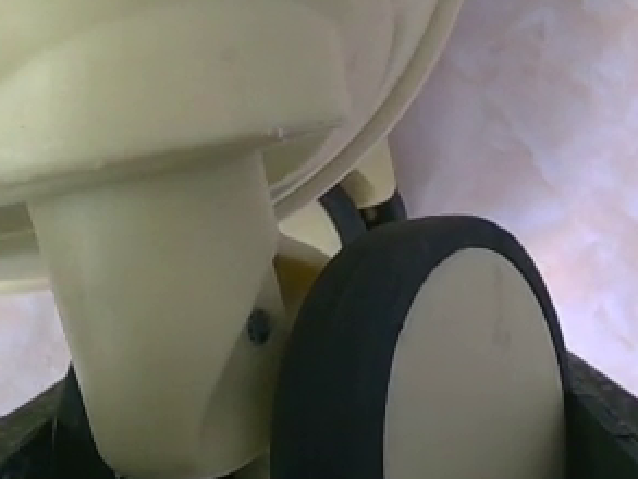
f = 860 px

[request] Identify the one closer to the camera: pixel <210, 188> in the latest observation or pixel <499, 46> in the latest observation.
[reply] pixel <210, 188> in the latest observation
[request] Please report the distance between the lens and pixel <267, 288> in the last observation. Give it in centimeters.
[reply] approx. 9 cm
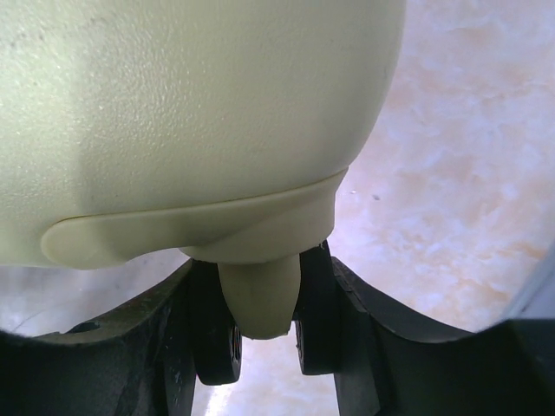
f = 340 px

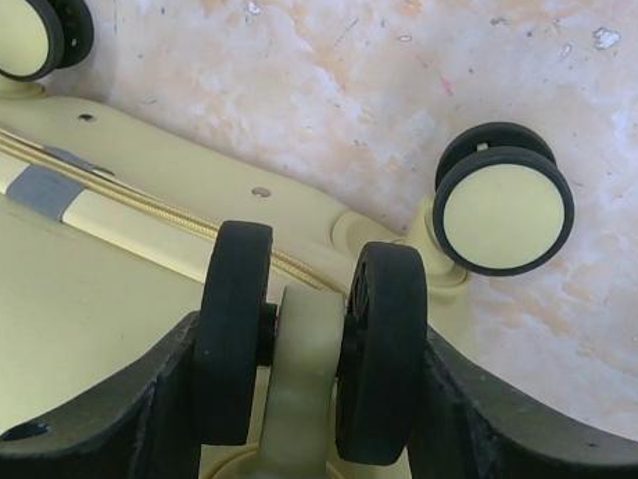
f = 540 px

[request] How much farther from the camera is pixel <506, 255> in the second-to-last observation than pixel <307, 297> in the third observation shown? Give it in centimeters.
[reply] 18 cm
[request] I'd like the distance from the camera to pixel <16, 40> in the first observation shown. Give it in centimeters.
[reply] approx. 7 cm
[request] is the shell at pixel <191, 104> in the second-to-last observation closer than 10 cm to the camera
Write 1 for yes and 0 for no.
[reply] 1
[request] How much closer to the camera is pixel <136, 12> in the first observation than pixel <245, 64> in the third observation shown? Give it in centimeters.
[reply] 23 cm
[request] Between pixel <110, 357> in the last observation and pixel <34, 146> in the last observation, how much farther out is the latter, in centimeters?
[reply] approx. 8 cm
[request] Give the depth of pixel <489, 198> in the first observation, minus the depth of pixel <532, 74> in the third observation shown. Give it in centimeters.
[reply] 4 cm
